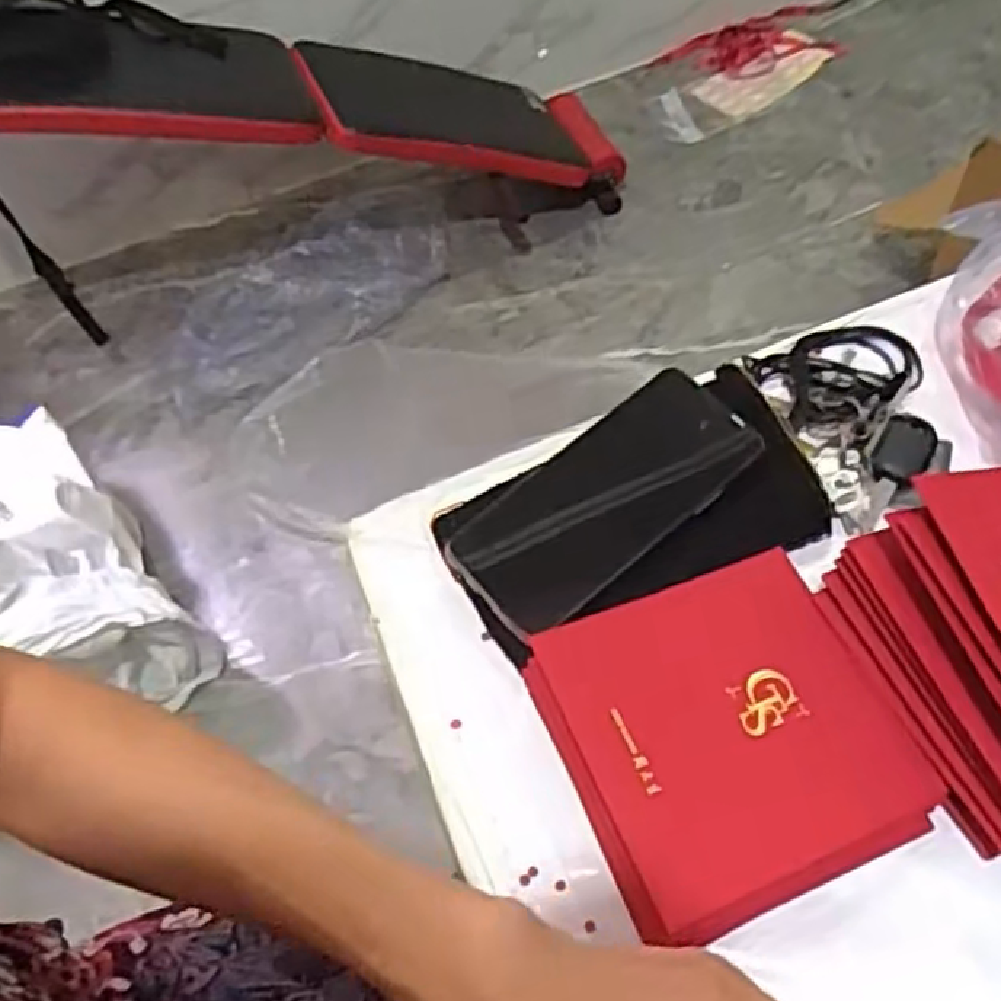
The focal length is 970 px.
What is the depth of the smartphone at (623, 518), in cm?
51.8
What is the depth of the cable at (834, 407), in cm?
56.0
